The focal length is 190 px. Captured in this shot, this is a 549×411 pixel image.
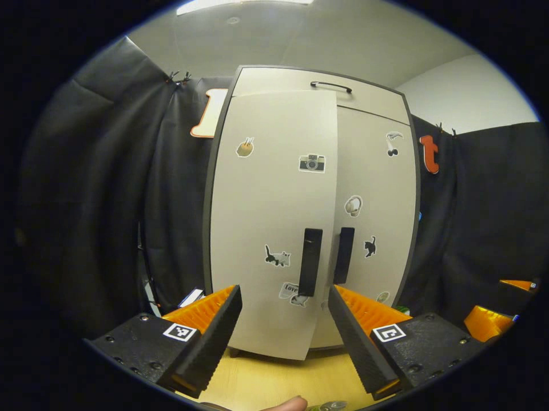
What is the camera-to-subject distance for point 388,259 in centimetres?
34.9

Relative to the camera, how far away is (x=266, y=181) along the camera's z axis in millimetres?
328

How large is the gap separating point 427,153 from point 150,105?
4.506ft

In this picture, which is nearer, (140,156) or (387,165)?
(387,165)

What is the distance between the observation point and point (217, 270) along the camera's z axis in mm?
353

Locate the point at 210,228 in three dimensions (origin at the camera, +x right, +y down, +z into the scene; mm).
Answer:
(-133, 54, 362)

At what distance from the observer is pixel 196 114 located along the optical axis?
0.677m

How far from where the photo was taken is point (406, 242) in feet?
1.150

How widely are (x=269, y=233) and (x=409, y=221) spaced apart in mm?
331

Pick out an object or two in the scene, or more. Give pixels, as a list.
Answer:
- cabinet (276, 228)

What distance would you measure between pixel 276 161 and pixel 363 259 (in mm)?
294

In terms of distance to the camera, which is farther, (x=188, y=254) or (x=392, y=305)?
(x=188, y=254)

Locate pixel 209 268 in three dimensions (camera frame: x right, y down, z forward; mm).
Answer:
(-144, 155, 360)

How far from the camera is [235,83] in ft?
1.229

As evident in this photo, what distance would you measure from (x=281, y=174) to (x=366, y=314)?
10.86 inches

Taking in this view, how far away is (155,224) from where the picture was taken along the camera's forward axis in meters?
0.660

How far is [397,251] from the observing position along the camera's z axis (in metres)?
0.350

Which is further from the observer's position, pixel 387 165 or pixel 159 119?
pixel 159 119
